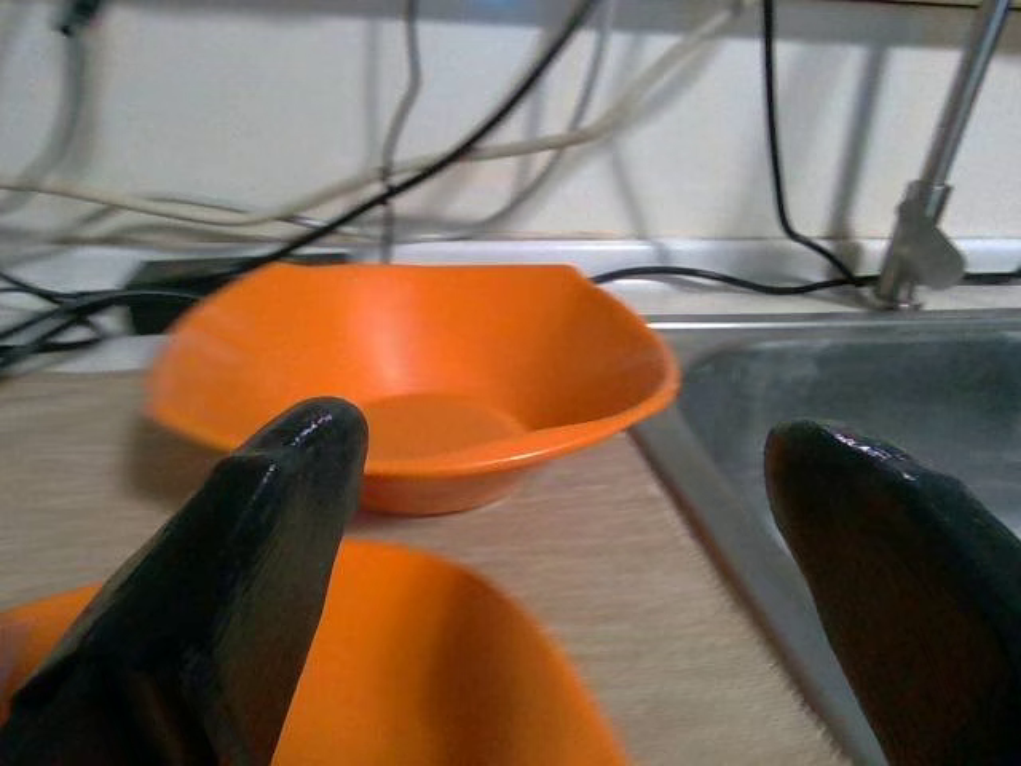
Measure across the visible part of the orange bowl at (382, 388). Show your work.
True size ≈ 16.8 cm
Endpoints: (150, 386), (675, 392)
Size in the image = √((675 - 150)² + (392 - 386)²) = 525 px
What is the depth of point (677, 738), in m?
0.162
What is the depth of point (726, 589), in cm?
21.3
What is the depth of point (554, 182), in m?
0.463
